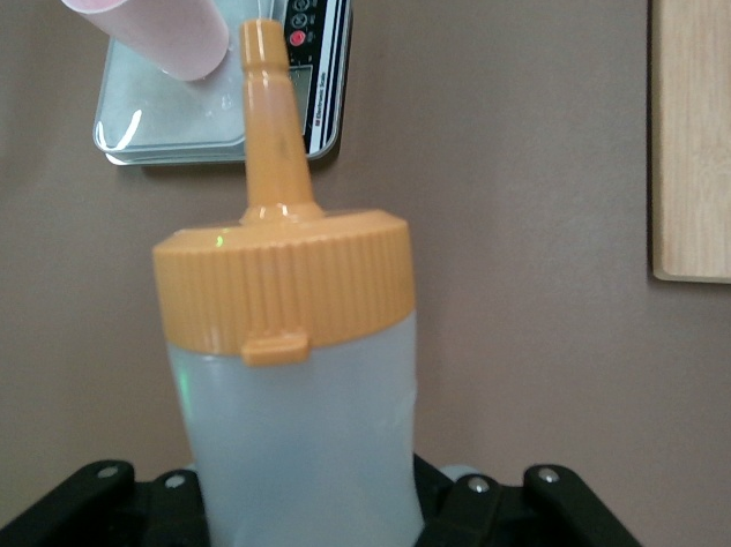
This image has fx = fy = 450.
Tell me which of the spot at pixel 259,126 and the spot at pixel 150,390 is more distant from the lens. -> The spot at pixel 150,390, it's more distant.
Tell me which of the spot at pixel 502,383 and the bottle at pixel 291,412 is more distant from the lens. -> The spot at pixel 502,383, it's more distant.
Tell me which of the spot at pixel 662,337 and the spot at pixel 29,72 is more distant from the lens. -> The spot at pixel 29,72, it's more distant.
